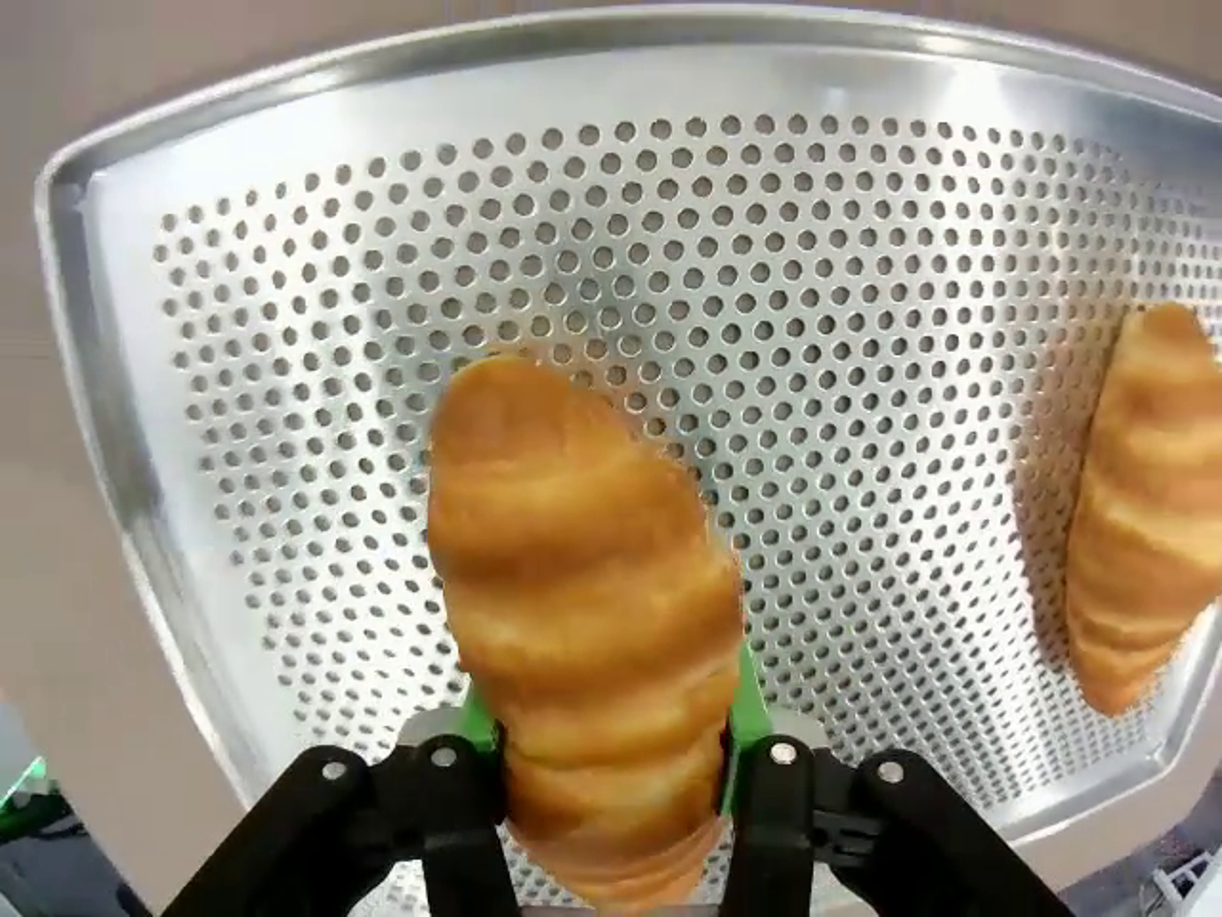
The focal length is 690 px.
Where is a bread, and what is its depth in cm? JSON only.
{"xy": [592, 583], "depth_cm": 10.5}
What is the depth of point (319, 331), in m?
0.153
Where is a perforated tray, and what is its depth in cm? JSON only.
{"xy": [846, 247], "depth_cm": 15.5}
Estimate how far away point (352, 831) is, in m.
0.091
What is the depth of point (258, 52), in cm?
12.7
